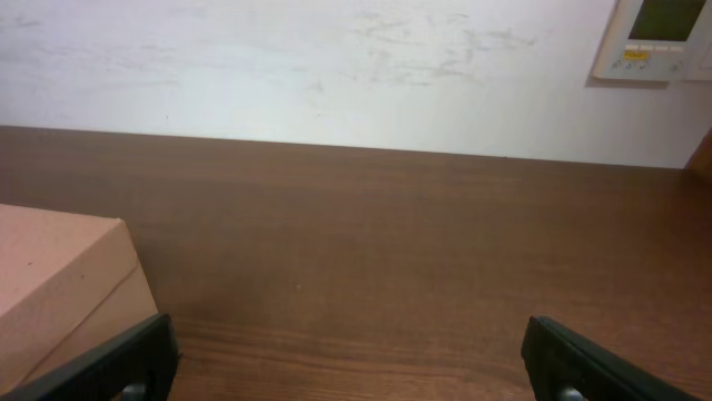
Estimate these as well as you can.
the box at (x=75, y=293) left or right of hand	Left
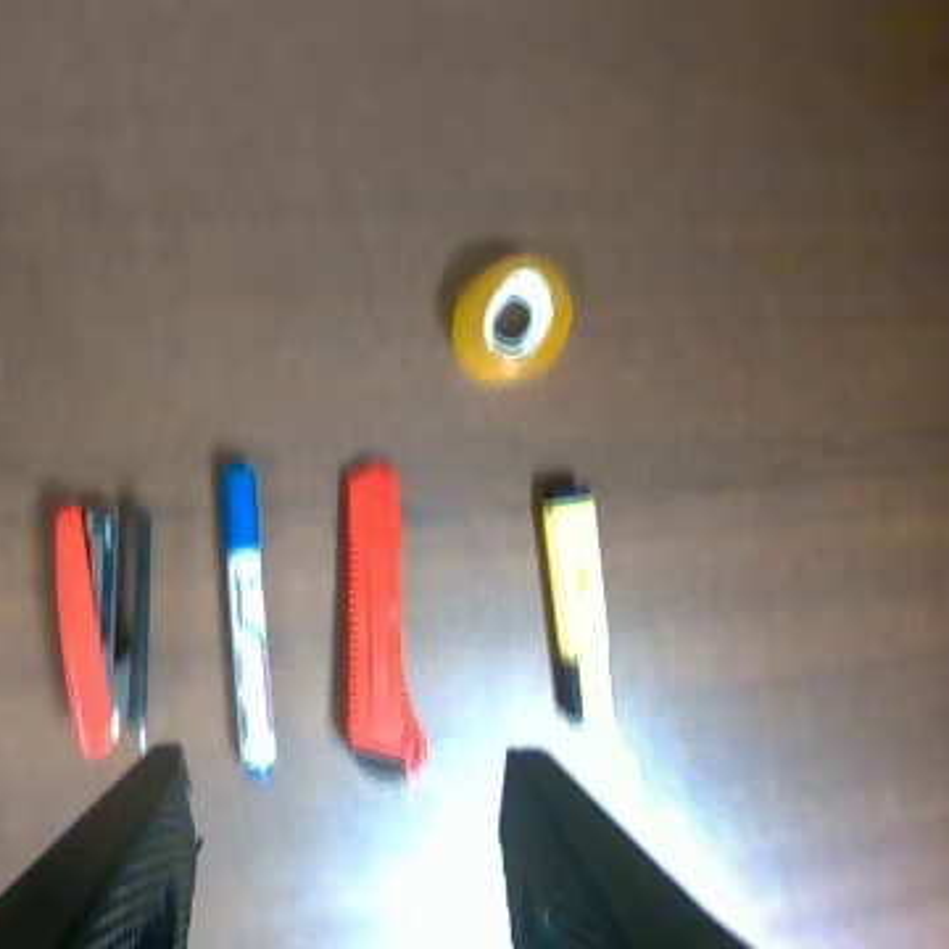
the smaller amber tape roll at (x=512, y=312) left or right of hand	Right
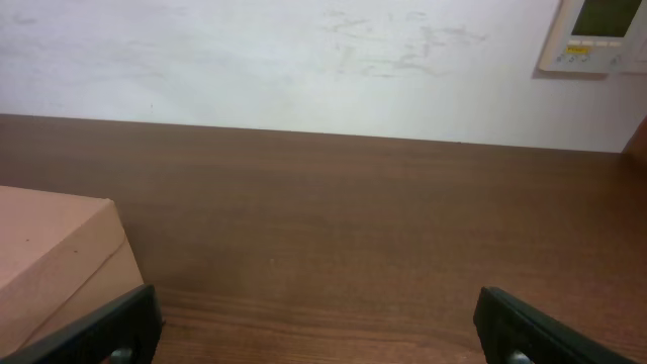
the box at (x=68, y=266) left or right of hand	Left
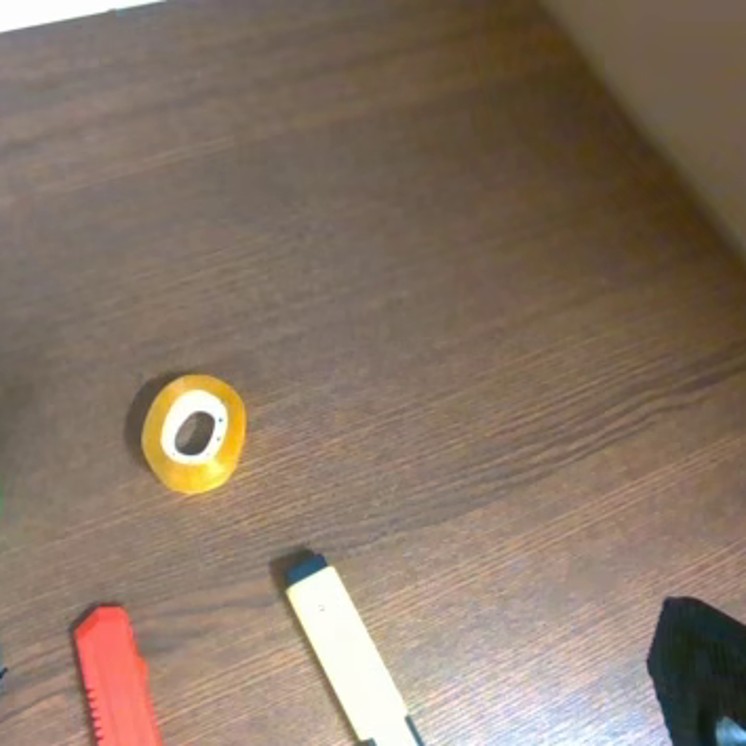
the red pen at (x=112, y=662) left or right of hand	Left
